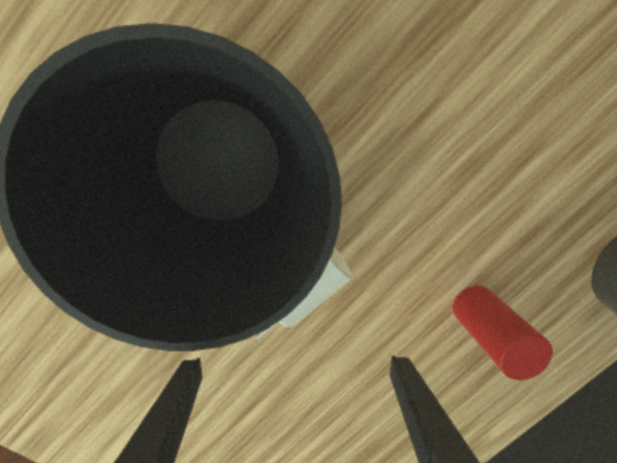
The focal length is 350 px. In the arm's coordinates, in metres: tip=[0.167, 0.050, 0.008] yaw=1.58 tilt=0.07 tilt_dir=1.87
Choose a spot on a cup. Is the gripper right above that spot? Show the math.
Cup: pixel (166, 187)
Going straight down, the gripper lands at: (291, 306)
Error right in the picture ~ -0.058 m
Error up in the picture ~ 0.049 m
Picture right, in the arm's axes = (cos(yaw), sin(yaw)) = (cos(1.58), sin(1.58)) = (-0.009, 1.000)
Picture up, in the arm's axes = (-sin(yaw), cos(yaw)) = (-1.000, -0.009)
Move = error right * picture right + error up * picture up = -0.058 * (-0.009, 1.000) + 0.049 * (-1.000, -0.009) = (-0.048, -0.058) m
Goal = tip + move = (0.167, 0.050) + (-0.048, -0.058) = (0.119, -0.008) m
Distance to move = sqrt((-0.048)**2 + (-0.058)**2) = 0.075 m
Lined up (within 0.02 m)? 0.075 >= 0.02, so no
